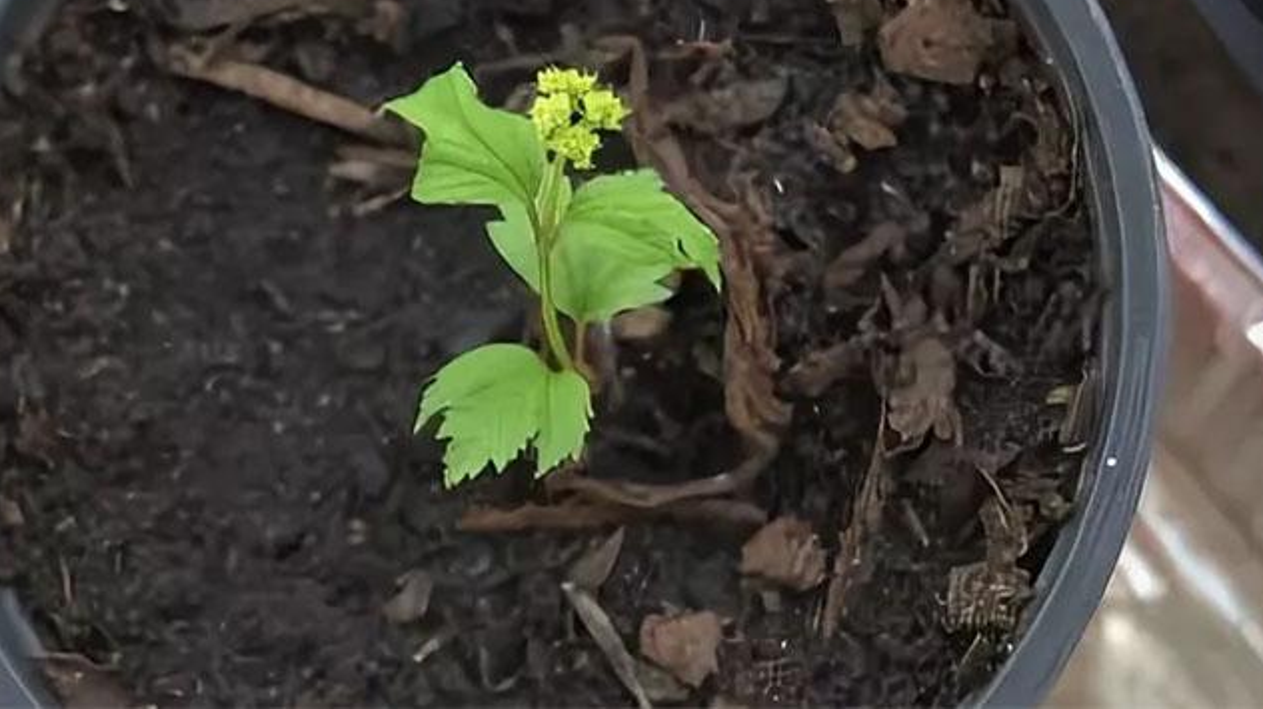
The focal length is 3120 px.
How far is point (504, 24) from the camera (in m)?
0.383
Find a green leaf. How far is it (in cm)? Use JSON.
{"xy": [612, 246], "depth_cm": 34.2}
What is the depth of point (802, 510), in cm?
36.5
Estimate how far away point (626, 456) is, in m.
0.377
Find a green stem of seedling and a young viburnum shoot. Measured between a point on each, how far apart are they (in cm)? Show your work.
Green stem of seedling: at (546, 260), depth ≈ 34.0 cm
Young viburnum shoot: at (546, 252), depth ≈ 34.0 cm
Offset in the image plane ≈ 0.1 cm
Depth offset = 34.0 - 34.0 = 0.0 cm
Total distance = sqrt(offset in the image plane^2 + depth offset^2) = sqrt(0.1^2 + 0.0^2) = 0.1 cm
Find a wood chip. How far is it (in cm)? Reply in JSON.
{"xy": [286, 94], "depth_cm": 38.0}
